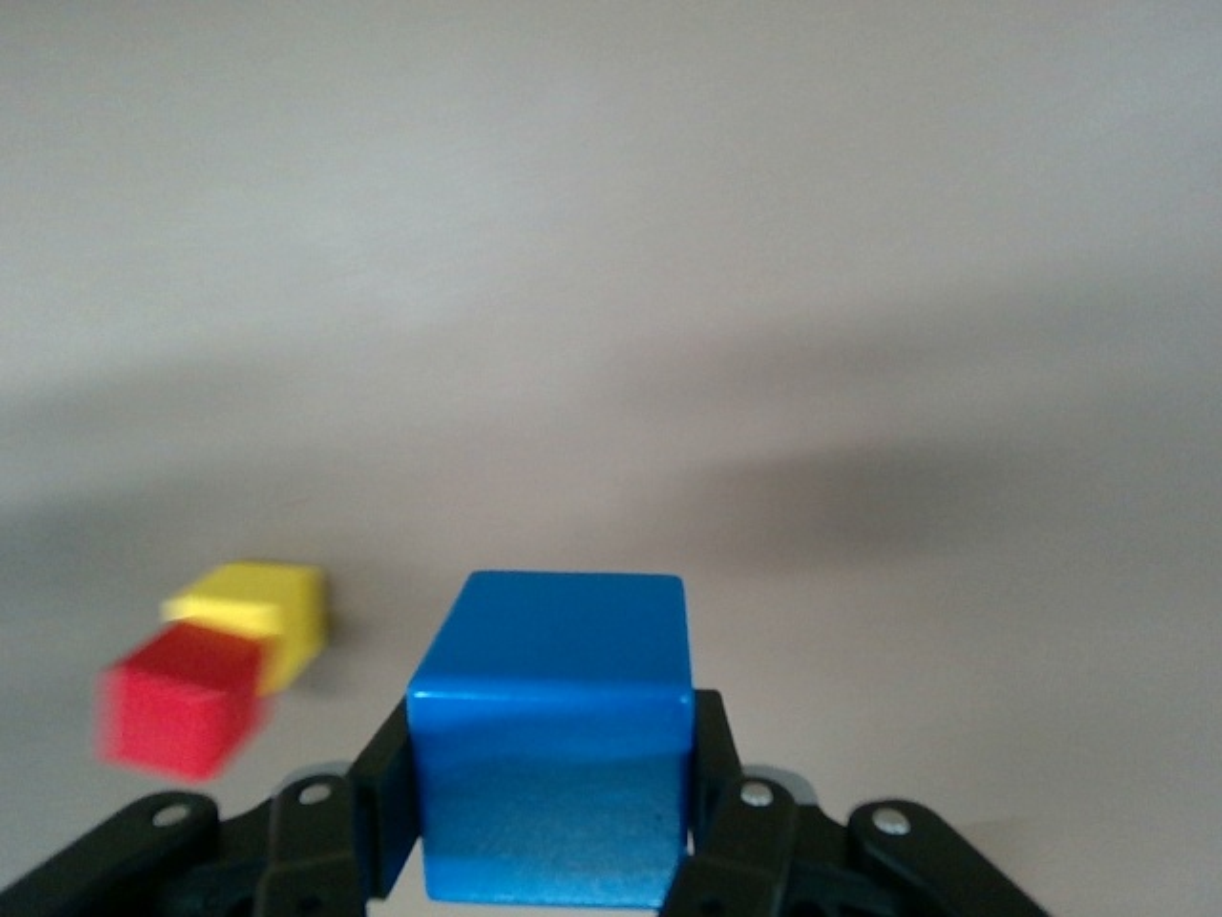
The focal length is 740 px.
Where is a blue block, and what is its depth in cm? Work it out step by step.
Location: (548, 692)
Edge pixels: (412, 736), (689, 741)
Apparent size = sqrt((689 - 412)**2 + (741 - 736)**2) = 277 px
Physical size ~ 4.7 cm
Depth = focal length * physical size / apparent size = 740 * 4.7 / 277 = 12.6 cm
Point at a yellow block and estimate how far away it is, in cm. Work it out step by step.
Location: (273, 602)
Edge pixels: (213, 571), (318, 653)
Apparent size = sqrt((318 - 213)**2 + (653 - 571)**2) = 133 px
Physical size ~ 7.0 cm
Depth = focal length * physical size / apparent size = 740 * 7.0 / 133 = 38.9 cm
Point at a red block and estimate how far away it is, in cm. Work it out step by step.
Location: (180, 702)
Edge pixels: (163, 772), (199, 627)
Apparent size = sqrt((199 - 163)**2 + (772 - 627)**2) = 149 px
Physical size ~ 6.6 cm
Depth = focal length * physical size / apparent size = 740 * 6.6 / 149 = 32.8 cm
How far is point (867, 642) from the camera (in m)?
0.385
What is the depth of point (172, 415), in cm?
38.4
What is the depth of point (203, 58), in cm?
33.8
